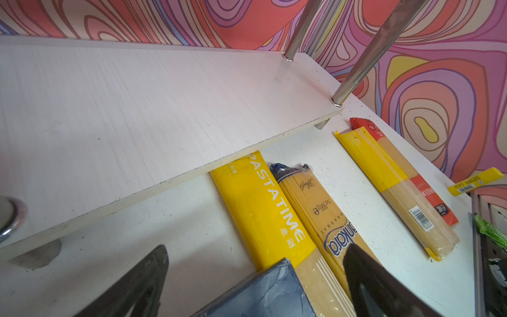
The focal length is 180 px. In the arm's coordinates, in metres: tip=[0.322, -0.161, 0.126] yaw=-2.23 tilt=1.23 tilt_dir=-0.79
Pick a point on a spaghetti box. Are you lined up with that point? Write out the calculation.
Spaghetti box: pixel (270, 293)
Where the gripper would land if it went straight down: (229, 277)
Gap right in the image ~ 0.027 m
Gap up in the image ~ -0.009 m
Image right, in the arm's axes = (cos(yaw), sin(yaw)) = (cos(-2.23), sin(-2.23)) = (-0.612, -0.790)
Image up, in the arm's axes = (-sin(yaw), cos(yaw)) = (0.790, -0.612)
Move = gap right * image right + gap up * image up = 0.027 * (-0.612, -0.790) + (-0.009) * (0.790, -0.612) = (-0.024, -0.016) m
Target = tip + move = (0.322, -0.161) + (-0.024, -0.016) = (0.298, -0.177) m
Length of the move = sqrt((-0.024)**2 + (-0.016)**2) = 0.029 m
Lined up (within 0.02 m)? 0.029 >= 0.02, so no
